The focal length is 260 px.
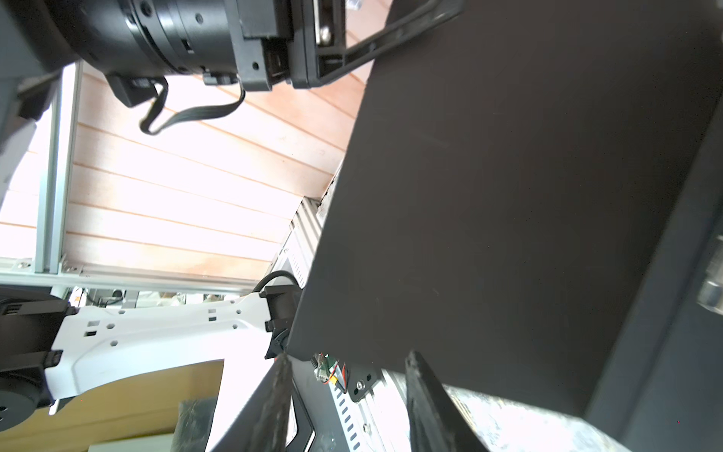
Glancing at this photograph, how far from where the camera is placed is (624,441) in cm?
19.7

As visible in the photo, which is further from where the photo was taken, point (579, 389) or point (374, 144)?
point (579, 389)

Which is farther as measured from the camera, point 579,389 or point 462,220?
point 579,389

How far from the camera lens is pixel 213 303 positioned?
0.303 metres

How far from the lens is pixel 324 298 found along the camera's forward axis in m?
0.141

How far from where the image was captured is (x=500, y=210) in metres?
0.160

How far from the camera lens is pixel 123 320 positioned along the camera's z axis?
244mm

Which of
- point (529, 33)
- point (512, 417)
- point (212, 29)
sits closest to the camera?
point (212, 29)

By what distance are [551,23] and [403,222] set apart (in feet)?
0.436

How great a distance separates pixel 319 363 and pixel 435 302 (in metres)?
0.352

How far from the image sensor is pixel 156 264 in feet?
1.826

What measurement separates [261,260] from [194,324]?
0.426 meters

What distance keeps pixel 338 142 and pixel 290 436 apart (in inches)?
21.77

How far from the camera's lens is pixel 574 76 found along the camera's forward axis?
0.158 meters

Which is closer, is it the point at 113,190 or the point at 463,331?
the point at 463,331

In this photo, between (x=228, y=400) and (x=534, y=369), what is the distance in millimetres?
681

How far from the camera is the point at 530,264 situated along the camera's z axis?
170 millimetres

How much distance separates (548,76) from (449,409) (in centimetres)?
17.4

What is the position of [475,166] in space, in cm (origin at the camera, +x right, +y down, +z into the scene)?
(6.5, -3.2, 15.2)

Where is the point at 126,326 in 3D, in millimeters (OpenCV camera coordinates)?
(-236, 94, 241)

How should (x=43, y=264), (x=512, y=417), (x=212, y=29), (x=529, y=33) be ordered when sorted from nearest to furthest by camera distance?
(x=212, y=29), (x=529, y=33), (x=512, y=417), (x=43, y=264)

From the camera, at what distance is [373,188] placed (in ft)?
0.459

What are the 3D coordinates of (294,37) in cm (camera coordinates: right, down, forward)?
(-3.1, -8.0, 11.2)
